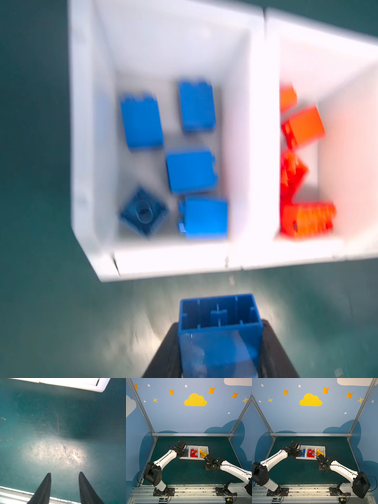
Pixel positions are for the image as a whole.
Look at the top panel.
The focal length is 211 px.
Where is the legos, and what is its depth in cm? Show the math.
Pixel: (141, 119)
Endpoints: (122, 123), (159, 117)
Size in pixels = √((159 - 122)² + (123 - 117)²) = 37 px
Real size ≈ 3.2 cm
Distance = focal length · real size / size in pixels = 211 · 3.2 / 37 = 18.2 cm
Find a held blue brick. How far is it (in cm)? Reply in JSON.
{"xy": [220, 323], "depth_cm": 8.6}
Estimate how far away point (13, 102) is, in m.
0.178
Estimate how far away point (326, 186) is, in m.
0.241
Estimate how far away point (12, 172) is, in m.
0.179
